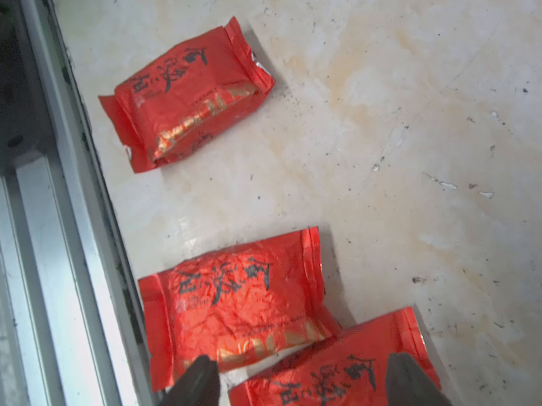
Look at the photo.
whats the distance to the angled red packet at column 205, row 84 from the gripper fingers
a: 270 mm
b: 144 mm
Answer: b
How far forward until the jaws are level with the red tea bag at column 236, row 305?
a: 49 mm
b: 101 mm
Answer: a
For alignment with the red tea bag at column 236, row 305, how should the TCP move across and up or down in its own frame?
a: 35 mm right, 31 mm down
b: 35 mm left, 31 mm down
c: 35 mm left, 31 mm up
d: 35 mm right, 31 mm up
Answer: b
